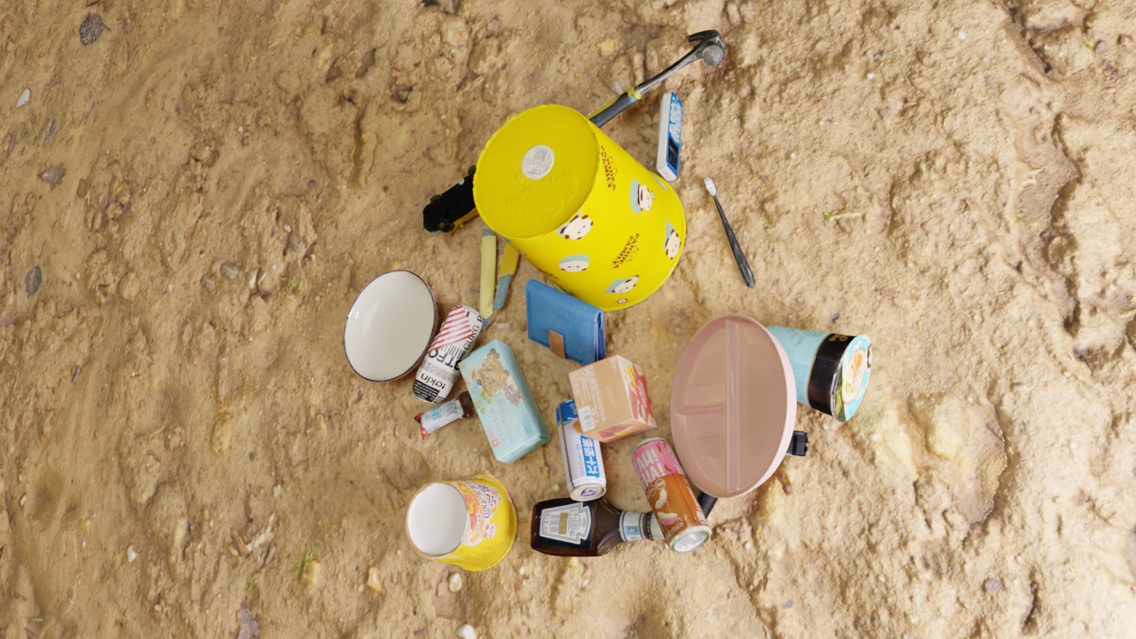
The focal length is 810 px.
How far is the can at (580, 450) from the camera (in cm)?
112.4
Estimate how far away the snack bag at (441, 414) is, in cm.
127.4
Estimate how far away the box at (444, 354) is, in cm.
128.4
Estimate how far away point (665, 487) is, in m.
1.019
